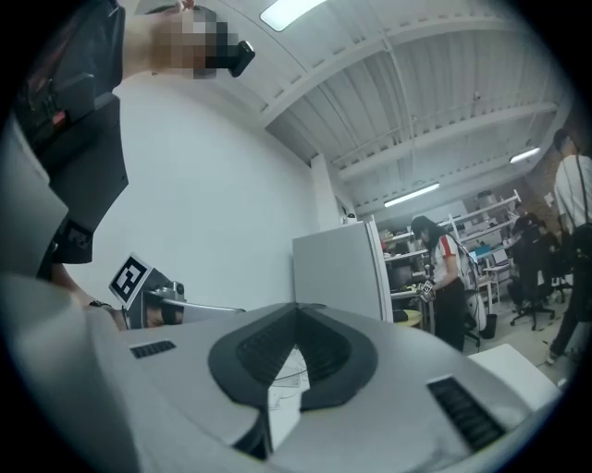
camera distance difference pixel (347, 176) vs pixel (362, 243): 4.6 feet
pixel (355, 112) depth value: 4.1 feet
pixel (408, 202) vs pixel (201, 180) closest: pixel (201, 180)
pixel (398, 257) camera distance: 8.3 feet
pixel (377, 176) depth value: 7.7 feet
